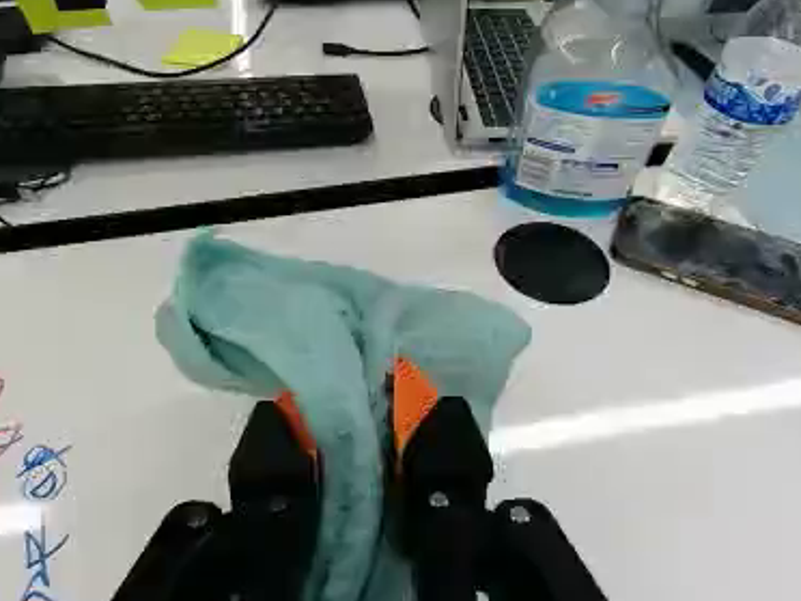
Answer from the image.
The black disc at <552, 263> or the keyboard at <130, 121>, farther from camera?
1) the black disc
2) the keyboard
2

Tell me if the black disc at <552, 263> is wider than 5 centimeters.
1) No
2) Yes
2

Report the depth value at the phone at <728, 263>.
1) 39.8 centimeters
2) 65.6 centimeters
3) 24.2 centimeters
4) 108.1 centimeters
1

From the spray bottle at <593, 82>, how far is the phone at <728, 263>?
1) 9.9 centimeters
2) 18.0 centimeters
3) 3.0 centimeters
4) 5.5 centimeters
2

What's the camera depth reading for the spray bottle at <593, 82>?
1) 36.0 centimeters
2) 56.5 centimeters
3) 22.9 centimeters
4) 88.8 centimeters
1

How far is the keyboard at <130, 121> from the black disc at <552, 263>?
1) 75.6 centimeters
2) 40.2 centimeters
2

